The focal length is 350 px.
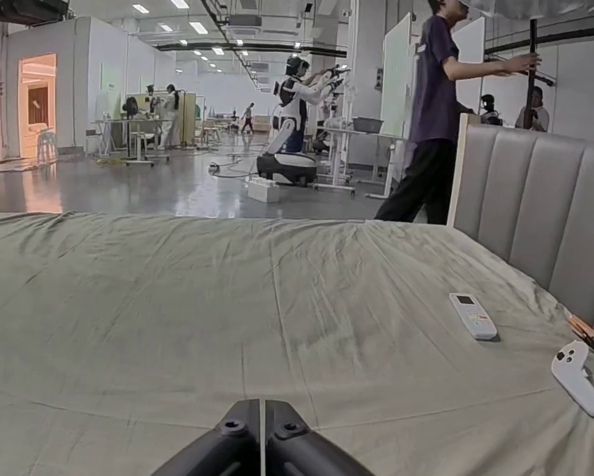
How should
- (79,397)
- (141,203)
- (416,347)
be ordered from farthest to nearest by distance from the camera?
(141,203) > (416,347) > (79,397)

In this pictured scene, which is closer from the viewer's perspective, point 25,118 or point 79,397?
point 79,397

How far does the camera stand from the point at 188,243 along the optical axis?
2.616 ft

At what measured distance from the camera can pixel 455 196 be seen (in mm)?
1090

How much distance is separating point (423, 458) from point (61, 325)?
0.508 meters

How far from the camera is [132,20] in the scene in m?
6.275

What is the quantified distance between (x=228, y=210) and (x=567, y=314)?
2731 millimetres

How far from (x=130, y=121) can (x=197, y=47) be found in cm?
235.1

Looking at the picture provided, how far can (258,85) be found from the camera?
675.8 centimetres

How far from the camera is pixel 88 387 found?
333 millimetres

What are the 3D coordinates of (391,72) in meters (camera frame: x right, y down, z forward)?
(1.214, -2.079, 4.033)

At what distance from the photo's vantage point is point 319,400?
1.220 ft

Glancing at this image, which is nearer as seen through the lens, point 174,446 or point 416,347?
point 174,446

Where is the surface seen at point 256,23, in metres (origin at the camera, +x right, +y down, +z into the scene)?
(-0.781, -4.722, 6.753)

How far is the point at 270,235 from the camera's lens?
35.24 inches

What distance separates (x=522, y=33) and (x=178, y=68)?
794.0 cm

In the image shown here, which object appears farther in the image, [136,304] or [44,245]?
[44,245]

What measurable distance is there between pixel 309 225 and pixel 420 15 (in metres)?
6.370

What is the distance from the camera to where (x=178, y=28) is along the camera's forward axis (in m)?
6.557

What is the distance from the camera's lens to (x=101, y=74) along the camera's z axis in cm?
597.3

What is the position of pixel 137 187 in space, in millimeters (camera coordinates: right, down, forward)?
(-1845, -603, 3769)

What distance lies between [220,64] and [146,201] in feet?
15.608

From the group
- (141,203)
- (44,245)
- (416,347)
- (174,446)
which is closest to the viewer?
(174,446)
